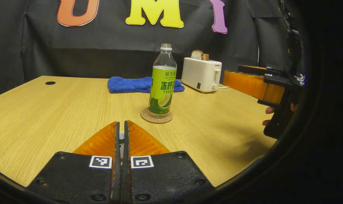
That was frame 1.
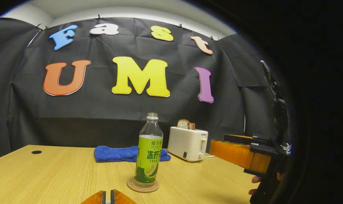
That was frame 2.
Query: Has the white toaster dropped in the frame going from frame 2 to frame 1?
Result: No.
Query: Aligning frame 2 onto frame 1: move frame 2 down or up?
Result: Up.
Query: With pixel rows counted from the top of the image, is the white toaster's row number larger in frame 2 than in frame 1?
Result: Yes.
